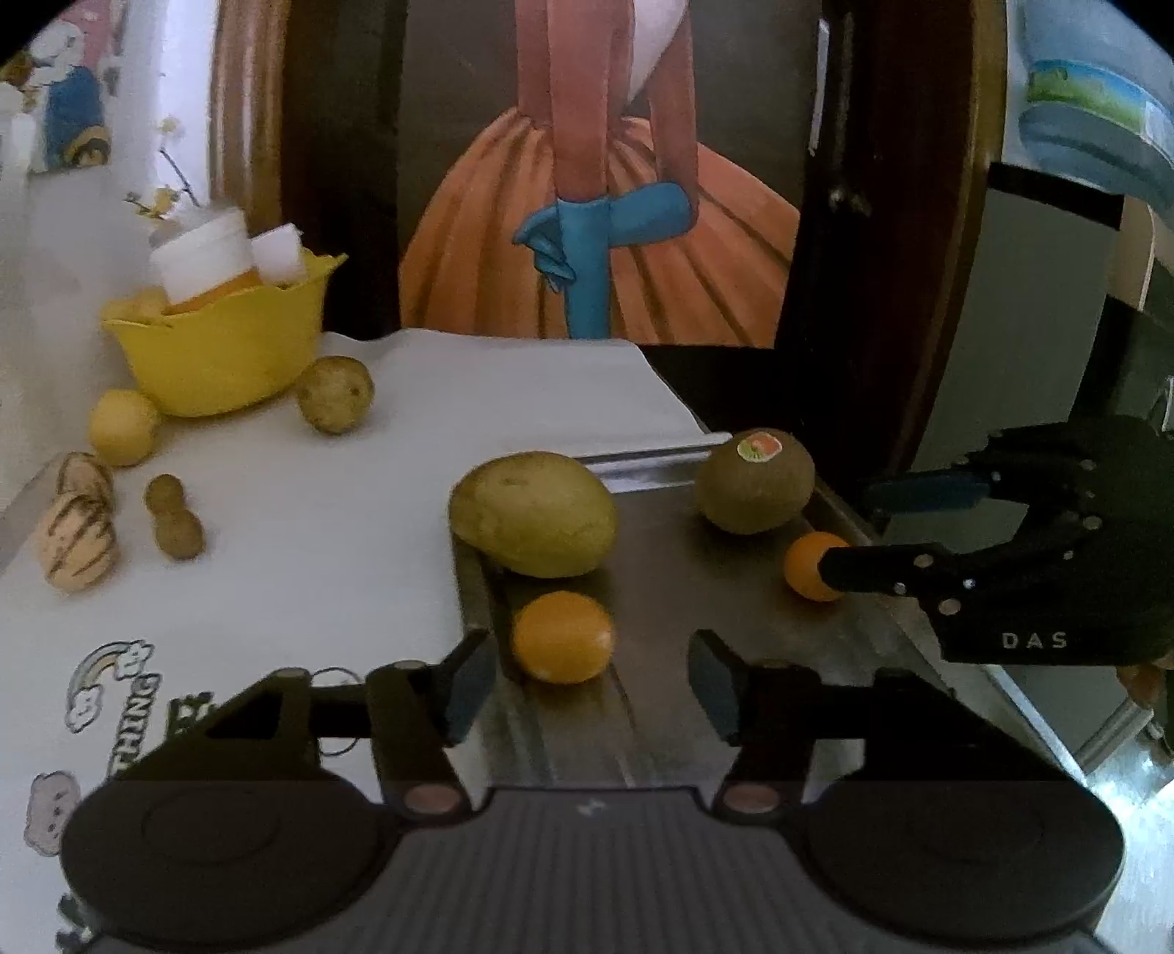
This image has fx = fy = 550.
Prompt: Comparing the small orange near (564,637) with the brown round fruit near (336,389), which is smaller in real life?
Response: small orange

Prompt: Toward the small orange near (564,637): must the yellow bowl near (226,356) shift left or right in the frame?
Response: right

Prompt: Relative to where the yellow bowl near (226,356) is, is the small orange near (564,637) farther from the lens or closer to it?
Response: closer

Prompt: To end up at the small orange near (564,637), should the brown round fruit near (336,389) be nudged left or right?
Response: right

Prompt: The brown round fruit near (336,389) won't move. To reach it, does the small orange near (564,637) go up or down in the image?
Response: up

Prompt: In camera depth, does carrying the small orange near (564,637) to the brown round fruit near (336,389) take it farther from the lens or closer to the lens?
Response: farther

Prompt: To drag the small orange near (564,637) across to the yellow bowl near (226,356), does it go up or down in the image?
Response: up

